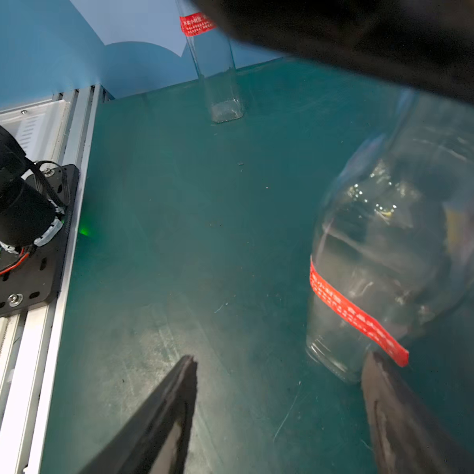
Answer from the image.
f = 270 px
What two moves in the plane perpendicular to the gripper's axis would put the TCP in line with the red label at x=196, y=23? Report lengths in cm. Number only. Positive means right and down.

(-10.0, -14.6)

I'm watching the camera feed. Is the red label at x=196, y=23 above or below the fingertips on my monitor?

above

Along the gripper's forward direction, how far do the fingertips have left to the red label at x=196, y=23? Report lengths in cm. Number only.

33.2

